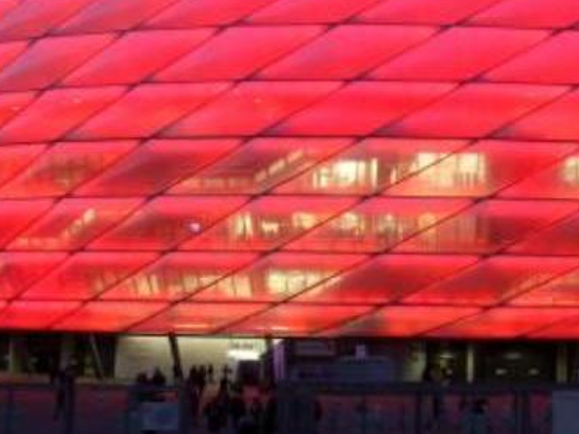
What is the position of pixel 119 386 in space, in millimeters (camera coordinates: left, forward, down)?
(4877, 41159, 4932)

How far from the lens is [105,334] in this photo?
45146 mm

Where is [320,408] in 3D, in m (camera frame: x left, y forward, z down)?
(-0.61, 25.65, 3.57)

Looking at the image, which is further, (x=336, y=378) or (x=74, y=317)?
(x=74, y=317)

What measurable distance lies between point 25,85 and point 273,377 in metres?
12.7

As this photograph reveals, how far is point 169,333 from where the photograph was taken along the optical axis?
141 feet

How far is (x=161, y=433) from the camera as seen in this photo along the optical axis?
27637 millimetres

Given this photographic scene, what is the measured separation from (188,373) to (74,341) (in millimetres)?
5062

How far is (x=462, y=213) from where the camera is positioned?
39840 mm

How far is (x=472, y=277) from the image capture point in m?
40.2

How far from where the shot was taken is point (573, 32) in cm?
3976

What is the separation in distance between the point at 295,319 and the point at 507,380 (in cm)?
697

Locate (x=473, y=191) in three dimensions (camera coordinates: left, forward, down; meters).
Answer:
(-5.45, 39.74, -0.75)

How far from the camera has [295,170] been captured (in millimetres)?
40463

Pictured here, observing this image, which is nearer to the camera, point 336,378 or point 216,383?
point 336,378

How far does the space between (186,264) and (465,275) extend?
848cm

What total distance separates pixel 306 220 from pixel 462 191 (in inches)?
187

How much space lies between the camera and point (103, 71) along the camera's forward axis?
4258 cm

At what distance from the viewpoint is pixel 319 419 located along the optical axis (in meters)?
25.4

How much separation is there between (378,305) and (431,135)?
5390mm
